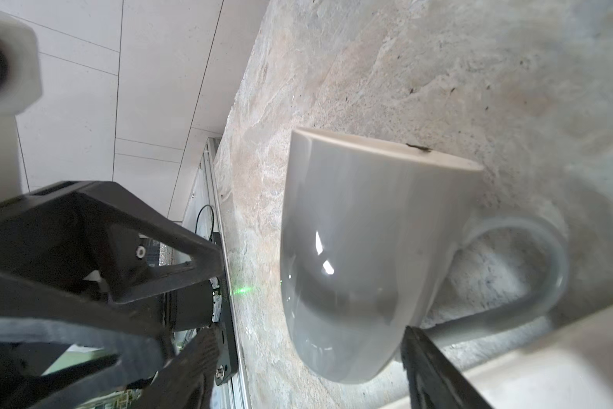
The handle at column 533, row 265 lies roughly 96 millimeters from the fingertips.
